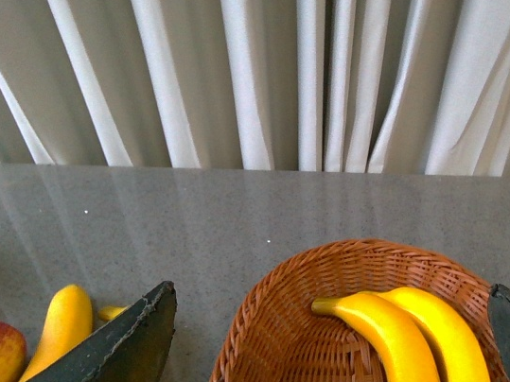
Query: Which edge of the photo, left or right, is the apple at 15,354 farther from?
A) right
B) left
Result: A) right
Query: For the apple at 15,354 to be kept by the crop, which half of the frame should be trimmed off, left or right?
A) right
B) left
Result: A) right
